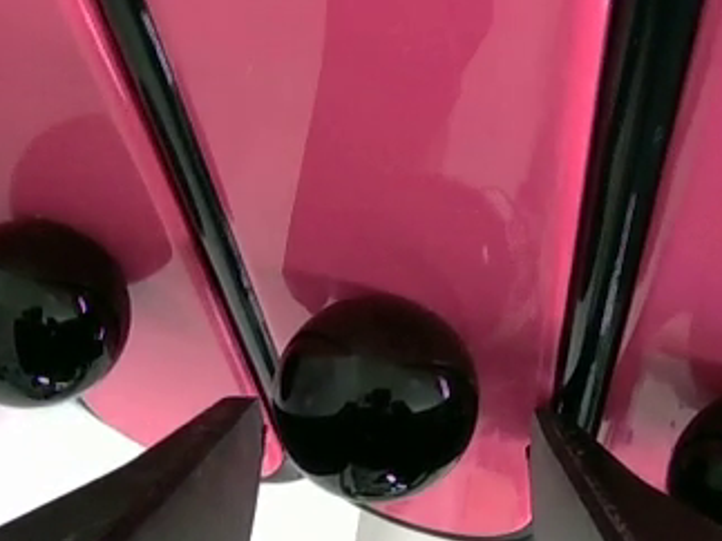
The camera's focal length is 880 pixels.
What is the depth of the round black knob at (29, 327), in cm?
13.5
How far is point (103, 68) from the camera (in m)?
0.104
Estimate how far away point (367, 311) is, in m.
0.123
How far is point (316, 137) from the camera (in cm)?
10.4
